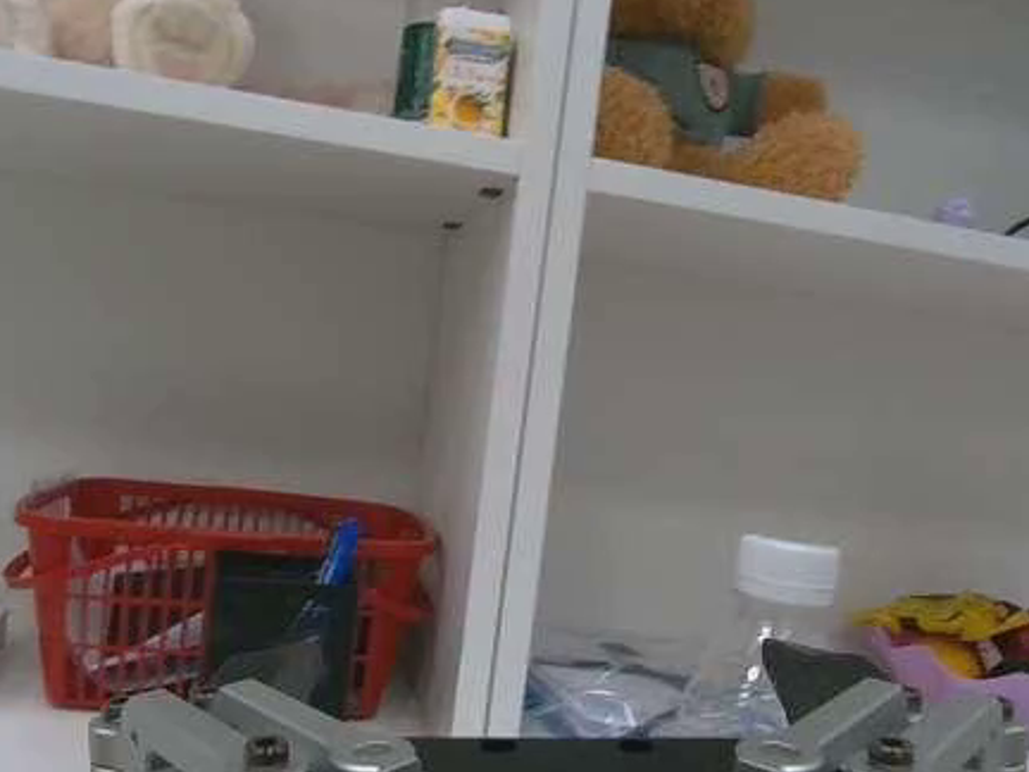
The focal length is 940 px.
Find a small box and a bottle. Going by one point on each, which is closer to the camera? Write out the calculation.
Small box: pixel (475, 41), depth ≈ 52.1 cm
Bottle: pixel (787, 580), depth ≈ 29.8 cm
Comparison: 29.8 < 52.1
Answer: bottle
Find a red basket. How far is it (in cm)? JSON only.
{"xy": [120, 556], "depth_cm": 51.0}
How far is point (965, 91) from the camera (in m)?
0.808
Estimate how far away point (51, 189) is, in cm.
65.1
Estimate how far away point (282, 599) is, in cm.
45.5
